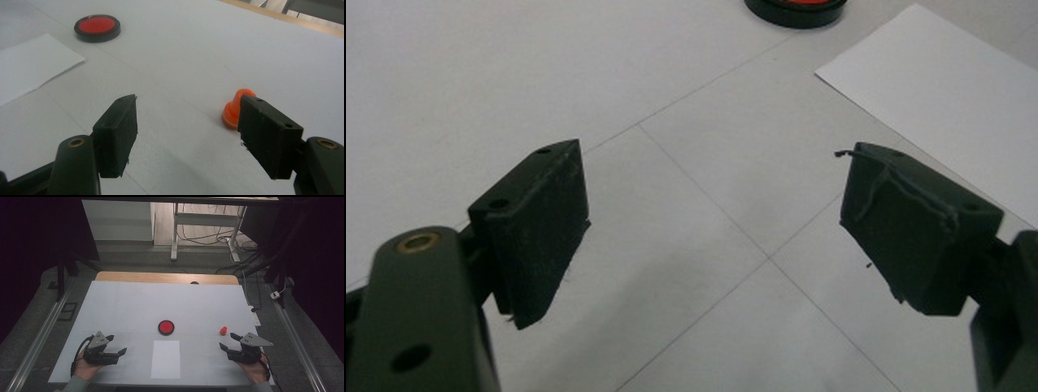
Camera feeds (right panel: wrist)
**Question:** depth of the white paper sheet near column 942, row 91
(in millimeters)
**Answer:** 196

**Question:** Check: the point at column 370, row 120 nearer than 70mm to camera? True or false?
**Answer:** false

**Question:** Compute the depth difference, the point at column 754, row 143 minus the point at column 867, row 260. (in millimeters)
**Answer:** 30

**Question:** Estimate depth: the point at column 803, row 196. (in millimeters)
**Answer:** 156

**Question:** Could you estimate how far the point at column 618, row 247 is from the camera? (in millimeters)
**Answer:** 139

**Question:** Distance of the point at column 955, row 74 from the lens? (in millimeters)
**Answer:** 204

**Question:** Give the depth of the point at column 583, row 278 relative to the camera. (in millimeters)
**Answer:** 132

